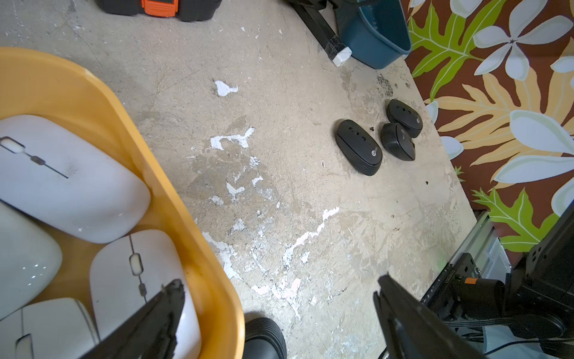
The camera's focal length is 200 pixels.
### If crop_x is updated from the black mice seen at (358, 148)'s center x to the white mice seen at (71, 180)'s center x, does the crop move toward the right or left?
left

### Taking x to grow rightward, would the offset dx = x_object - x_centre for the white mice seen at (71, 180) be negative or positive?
negative

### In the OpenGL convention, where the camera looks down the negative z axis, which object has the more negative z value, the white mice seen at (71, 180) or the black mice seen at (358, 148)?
the black mice

